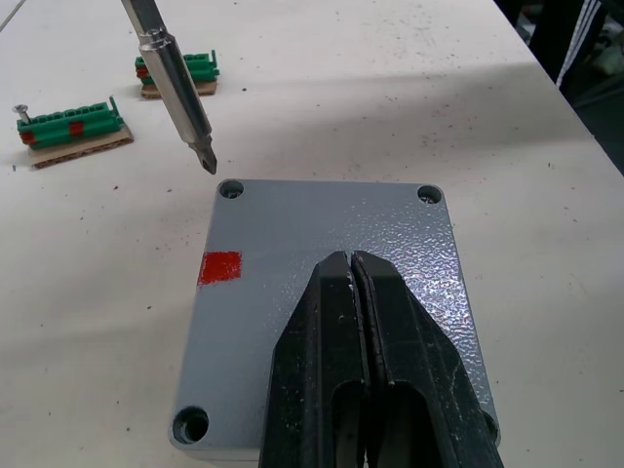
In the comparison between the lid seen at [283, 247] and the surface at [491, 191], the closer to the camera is the lid seen at [283, 247].
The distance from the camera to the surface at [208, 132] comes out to 124 mm.
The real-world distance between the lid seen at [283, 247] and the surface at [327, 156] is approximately 106 mm.
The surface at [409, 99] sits 233 mm from the camera.
